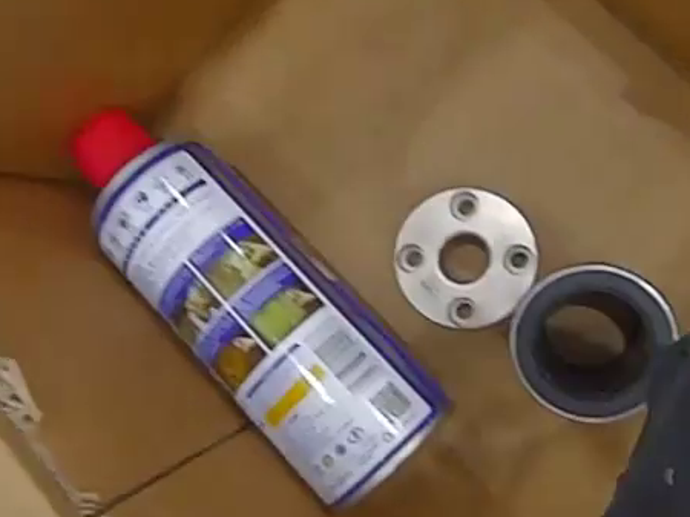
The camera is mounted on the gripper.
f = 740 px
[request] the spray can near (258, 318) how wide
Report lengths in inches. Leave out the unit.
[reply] 2.4
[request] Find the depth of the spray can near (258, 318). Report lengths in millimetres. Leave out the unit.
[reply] 282
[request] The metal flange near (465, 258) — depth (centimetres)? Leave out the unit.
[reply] 30.3
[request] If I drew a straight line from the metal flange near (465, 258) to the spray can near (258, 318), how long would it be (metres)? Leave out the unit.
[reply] 0.090
